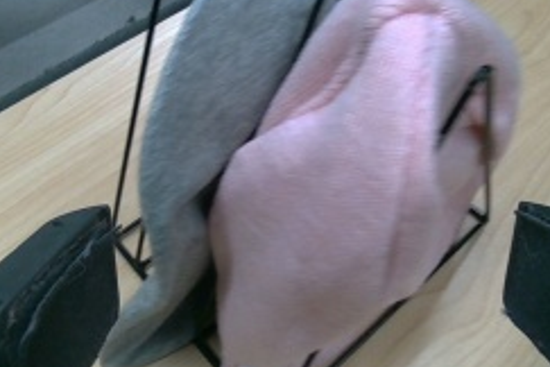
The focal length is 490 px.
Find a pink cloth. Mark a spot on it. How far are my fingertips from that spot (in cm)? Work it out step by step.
Where the fingertips would meet: at (302, 234), depth ~ 11.4 cm
Pink cloth: at (342, 205), depth ~ 14.2 cm
Ahead = object depth - fingertip depth = 14.2 - 11.4 = 2.8 cm
Right of the fingertips ~ 1.4 cm
Down from the fingertips ~ -0.7 cm
Total distance = sqrt(ahead**2 + right**2 + down**2) = sqrt(2.8**2 + 1.4**2 + (-0.7)**2) = 3.2 cm
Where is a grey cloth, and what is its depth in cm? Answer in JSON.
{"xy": [241, 32], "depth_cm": 16.7}
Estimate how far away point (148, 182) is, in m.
0.167
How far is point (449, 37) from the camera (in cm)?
13.6
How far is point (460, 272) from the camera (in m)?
0.299
